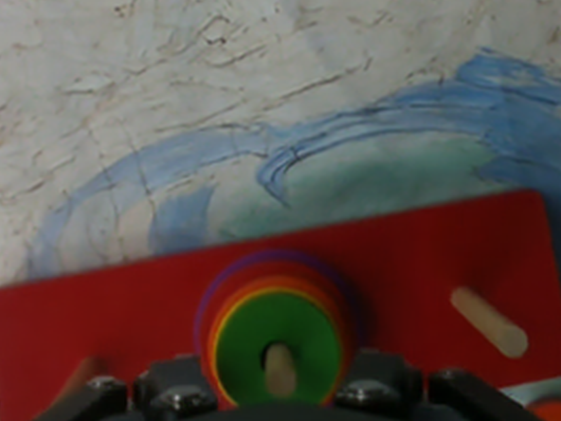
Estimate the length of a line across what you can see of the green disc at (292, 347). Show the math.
Physical size ≈ 3.4 cm
Edge pixels: (216, 350), (339, 346)
Apparent size = √((339 - 216)² + (350 - 346)²) = 123 px
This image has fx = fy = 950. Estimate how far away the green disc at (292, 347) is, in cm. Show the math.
Depth = focal length · physical size / apparent size = 950 · 3.4 / 123 = 26.3 cm
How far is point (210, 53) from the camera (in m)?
0.312
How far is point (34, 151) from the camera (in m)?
0.310
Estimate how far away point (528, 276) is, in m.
0.302
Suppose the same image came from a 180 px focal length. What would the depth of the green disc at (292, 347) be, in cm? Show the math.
Depth = focal length · physical size / apparent size = 180 · 3.4 / 123 = 5.0 cm
